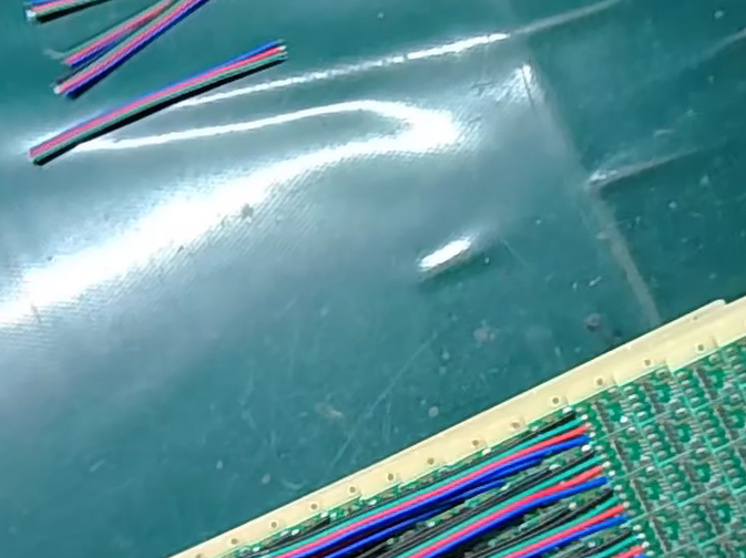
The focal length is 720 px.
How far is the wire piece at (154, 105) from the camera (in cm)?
25.1
